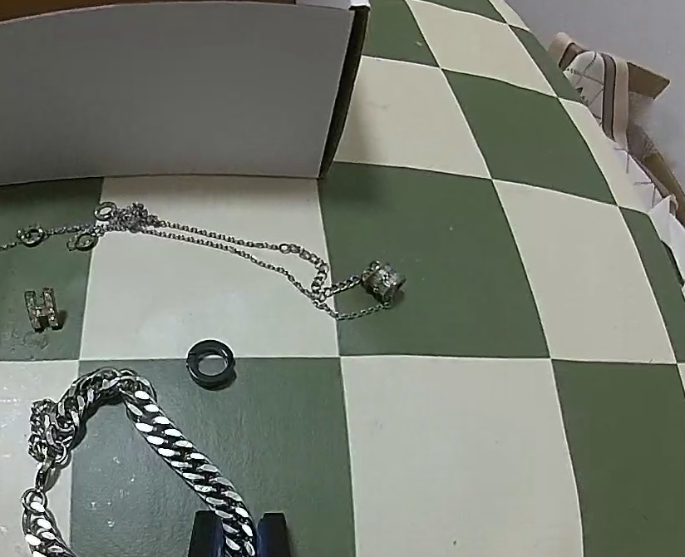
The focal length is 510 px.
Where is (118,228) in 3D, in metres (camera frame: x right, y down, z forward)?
(-0.071, -0.019, 0.155)

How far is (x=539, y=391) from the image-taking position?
0.157 meters

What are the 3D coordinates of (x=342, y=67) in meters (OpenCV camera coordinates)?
(0.003, -0.062, 0.143)

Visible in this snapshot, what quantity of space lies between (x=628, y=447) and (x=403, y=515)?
0.092m

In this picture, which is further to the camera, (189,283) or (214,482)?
(189,283)

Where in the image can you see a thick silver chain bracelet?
[177, 447]

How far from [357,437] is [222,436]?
3.7cm

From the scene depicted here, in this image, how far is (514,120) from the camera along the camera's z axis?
237 millimetres

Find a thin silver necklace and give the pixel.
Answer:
[209,240]

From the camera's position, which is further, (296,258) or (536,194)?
(536,194)

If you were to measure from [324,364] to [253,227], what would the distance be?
0.052 meters

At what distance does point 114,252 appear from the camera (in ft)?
0.492

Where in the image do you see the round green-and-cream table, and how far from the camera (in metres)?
[450, 431], 0.142 metres

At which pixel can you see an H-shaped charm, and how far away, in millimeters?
[45, 308], 131 millimeters

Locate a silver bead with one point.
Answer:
(386,279)

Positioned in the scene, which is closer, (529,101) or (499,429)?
(499,429)

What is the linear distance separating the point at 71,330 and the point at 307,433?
0.243 ft

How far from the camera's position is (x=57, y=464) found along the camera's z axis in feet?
0.367

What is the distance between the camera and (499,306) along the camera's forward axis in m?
0.171

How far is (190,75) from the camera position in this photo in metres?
0.138

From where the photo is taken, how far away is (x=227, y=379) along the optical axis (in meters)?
0.136

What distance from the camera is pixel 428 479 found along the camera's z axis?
0.438 feet

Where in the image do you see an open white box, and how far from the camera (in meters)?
[110, 82], 0.133 meters
